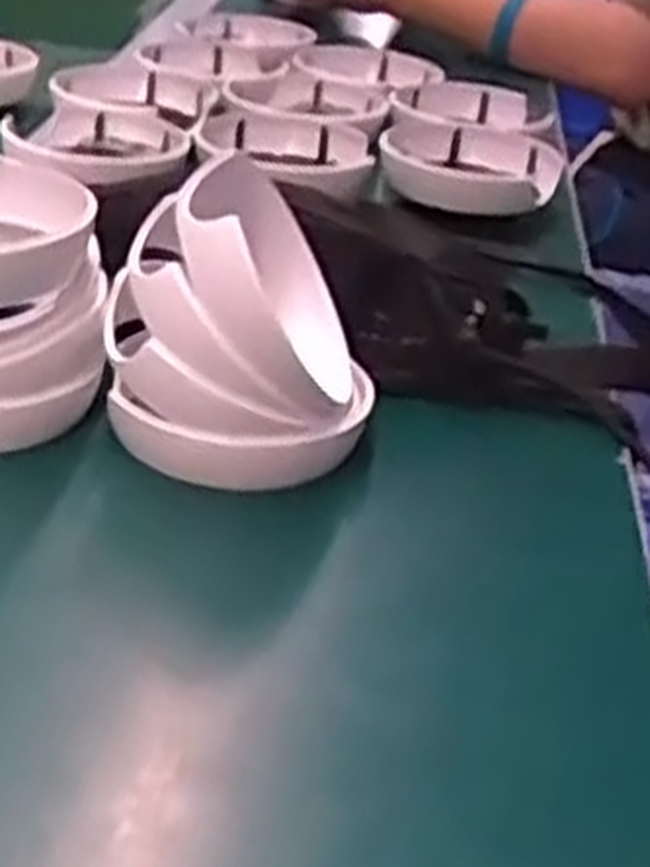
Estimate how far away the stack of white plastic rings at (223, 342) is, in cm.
56.2
